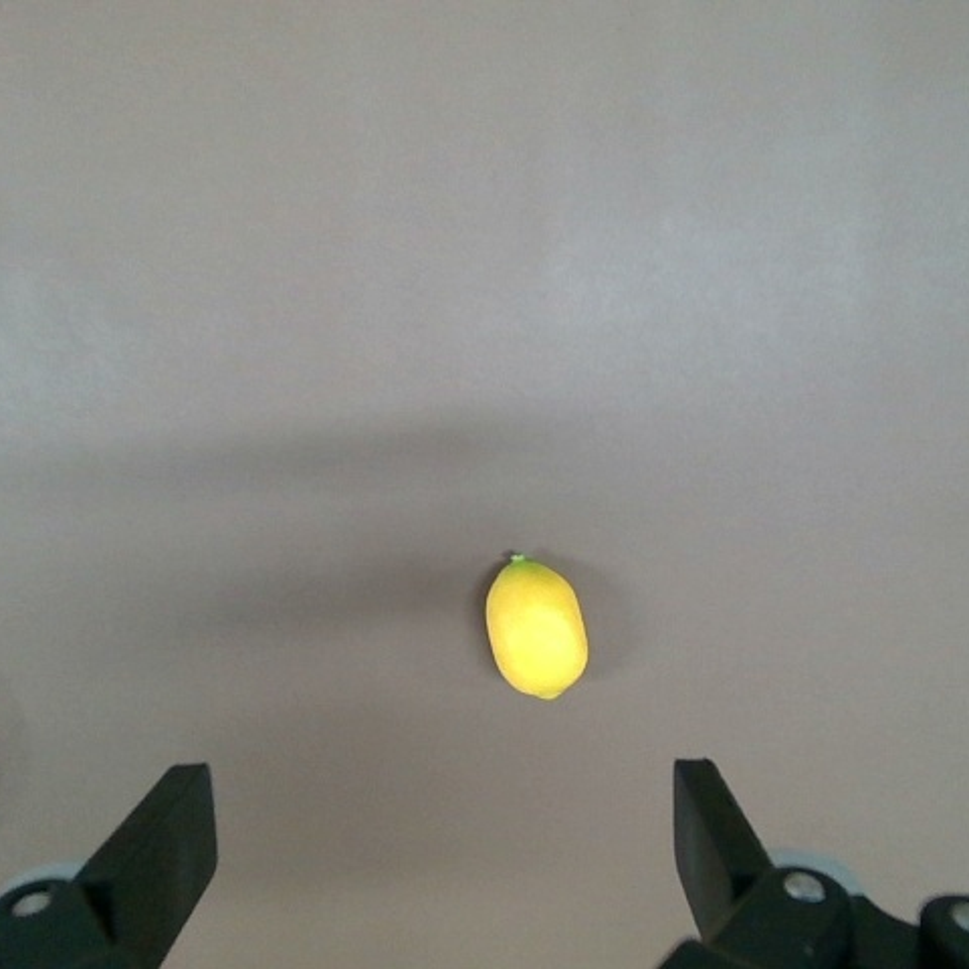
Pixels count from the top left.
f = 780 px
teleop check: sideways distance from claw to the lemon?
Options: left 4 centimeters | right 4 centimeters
right 4 centimeters
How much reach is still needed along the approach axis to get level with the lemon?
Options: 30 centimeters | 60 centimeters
30 centimeters
